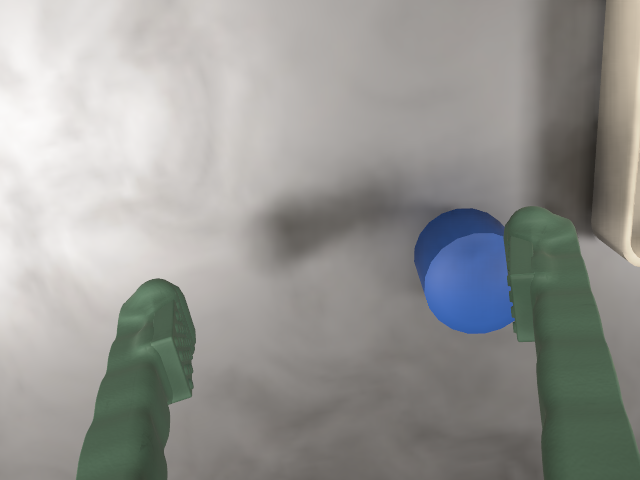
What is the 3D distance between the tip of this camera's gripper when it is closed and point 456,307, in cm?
4.6

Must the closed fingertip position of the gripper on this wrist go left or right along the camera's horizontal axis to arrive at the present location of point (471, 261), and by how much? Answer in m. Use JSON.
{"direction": "right", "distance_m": 0.043}

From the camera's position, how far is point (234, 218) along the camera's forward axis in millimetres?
219

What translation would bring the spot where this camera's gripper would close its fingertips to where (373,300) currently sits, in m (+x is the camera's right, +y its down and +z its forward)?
(0.015, 0.013, 0.056)

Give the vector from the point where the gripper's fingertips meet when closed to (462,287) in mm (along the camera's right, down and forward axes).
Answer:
(41, 4, 17)

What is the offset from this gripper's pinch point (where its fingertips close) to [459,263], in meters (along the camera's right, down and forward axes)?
(0.039, -0.004, 0.014)

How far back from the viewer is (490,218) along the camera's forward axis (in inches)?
8.13

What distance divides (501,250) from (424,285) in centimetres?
2.8

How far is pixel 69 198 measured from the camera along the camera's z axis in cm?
21.9

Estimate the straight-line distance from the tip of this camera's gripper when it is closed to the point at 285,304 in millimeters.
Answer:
63

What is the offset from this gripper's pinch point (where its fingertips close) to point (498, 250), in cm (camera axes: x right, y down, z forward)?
(5.2, -0.9, 1.2)

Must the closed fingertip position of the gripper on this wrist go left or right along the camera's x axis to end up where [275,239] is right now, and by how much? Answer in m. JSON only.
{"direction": "left", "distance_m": 0.025}

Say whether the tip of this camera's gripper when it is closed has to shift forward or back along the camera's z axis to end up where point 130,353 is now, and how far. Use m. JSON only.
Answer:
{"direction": "back", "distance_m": 0.036}

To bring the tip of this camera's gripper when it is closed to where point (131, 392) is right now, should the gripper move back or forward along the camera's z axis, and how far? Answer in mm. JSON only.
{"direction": "back", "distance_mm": 54}

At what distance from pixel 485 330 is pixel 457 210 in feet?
0.152

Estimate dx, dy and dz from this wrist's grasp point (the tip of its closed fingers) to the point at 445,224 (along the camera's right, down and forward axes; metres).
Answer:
(0.039, -0.018, 0.031)

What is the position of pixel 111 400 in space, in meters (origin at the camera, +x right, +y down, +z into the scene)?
(-0.044, 0.034, 0.118)

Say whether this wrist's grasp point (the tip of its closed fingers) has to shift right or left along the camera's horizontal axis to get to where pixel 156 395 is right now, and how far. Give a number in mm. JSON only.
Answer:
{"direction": "left", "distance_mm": 43}

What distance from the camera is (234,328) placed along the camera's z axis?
0.772 ft

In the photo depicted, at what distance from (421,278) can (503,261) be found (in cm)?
3.0
